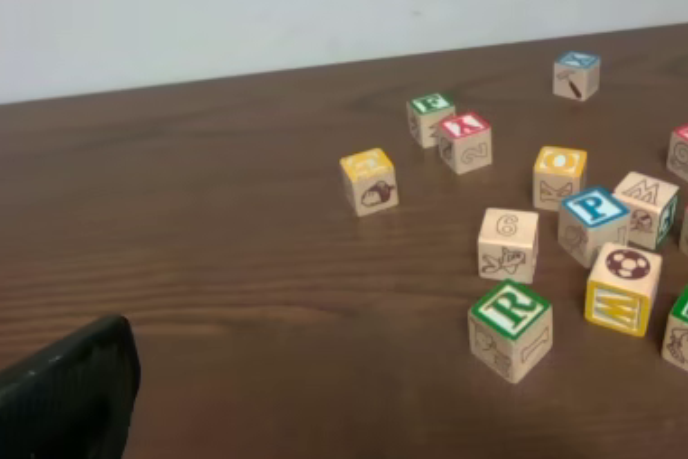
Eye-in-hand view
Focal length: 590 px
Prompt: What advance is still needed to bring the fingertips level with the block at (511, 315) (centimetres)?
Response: 13.9 centimetres

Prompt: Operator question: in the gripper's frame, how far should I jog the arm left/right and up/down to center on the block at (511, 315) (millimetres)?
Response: right: 46 millimetres, down: 118 millimetres

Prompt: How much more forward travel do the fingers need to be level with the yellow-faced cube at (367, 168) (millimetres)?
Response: 270 millimetres

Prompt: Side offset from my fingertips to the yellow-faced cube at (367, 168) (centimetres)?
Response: left: 3.1 centimetres

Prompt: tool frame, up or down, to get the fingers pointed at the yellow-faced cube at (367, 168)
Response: down

